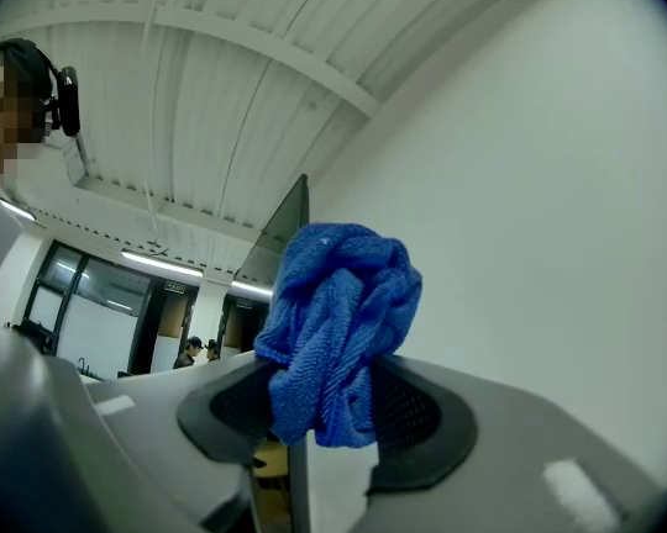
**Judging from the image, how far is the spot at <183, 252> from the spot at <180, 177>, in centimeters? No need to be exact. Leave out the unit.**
164

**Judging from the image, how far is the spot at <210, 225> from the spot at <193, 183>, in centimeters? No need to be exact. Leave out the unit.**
51

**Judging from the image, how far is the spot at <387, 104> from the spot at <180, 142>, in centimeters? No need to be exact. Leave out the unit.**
159

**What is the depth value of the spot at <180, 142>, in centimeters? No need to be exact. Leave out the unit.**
110

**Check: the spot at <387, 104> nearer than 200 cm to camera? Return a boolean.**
true

